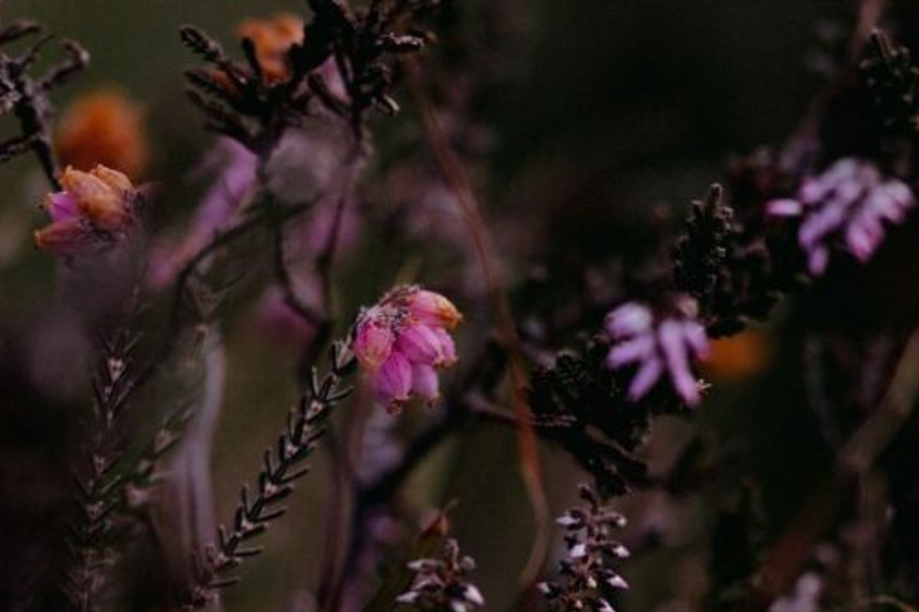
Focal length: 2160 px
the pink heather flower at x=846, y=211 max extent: 2.1 cm
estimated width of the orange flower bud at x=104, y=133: 1.5 cm
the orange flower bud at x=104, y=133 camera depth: 38.9 cm
